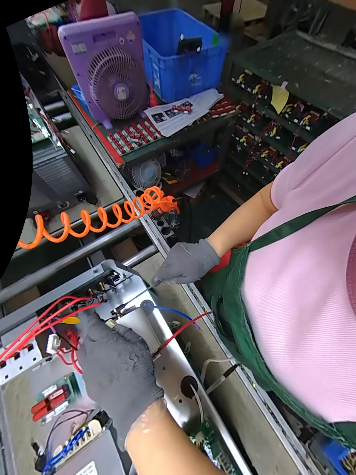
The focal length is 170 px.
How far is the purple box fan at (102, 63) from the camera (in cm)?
77.3
